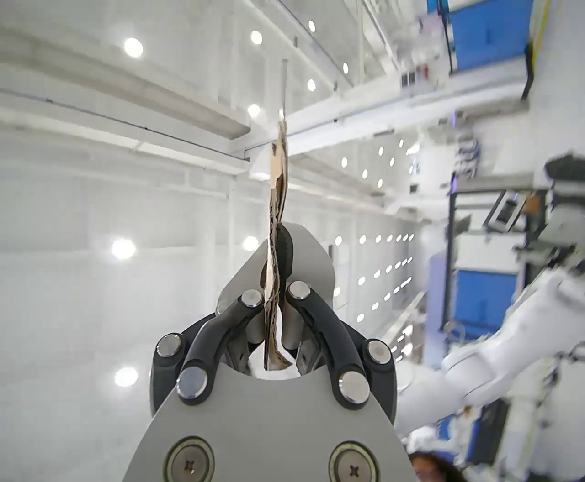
Operator: What's the camera depth reading for the spot at pixel x=371, y=156?
a. 5.34 meters
b. 10.60 meters
Robot: a
Operator: What's the camera depth reading for the spot at pixel x=54, y=423?
a. 2.08 meters
b. 0.99 meters
Robot: a
Operator: What's the camera depth reading for the spot at pixel x=61, y=270?
a. 2.20 meters
b. 1.32 meters
Robot: a
Operator: What's the camera depth reading for the spot at pixel x=200, y=61?
a. 2.95 meters
b. 13.01 meters
c. 6.20 meters
d. 1.41 meters
Robot: a
Operator: What's the camera depth reading for the spot at pixel x=220, y=62?
a. 11.85 meters
b. 1.61 meters
c. 6.09 meters
d. 3.14 meters
Robot: d
Operator: What's the camera depth reading for the spot at pixel x=201, y=99?
a. 2.96 meters
b. 4.70 meters
c. 1.86 meters
d. 7.48 meters
Robot: a
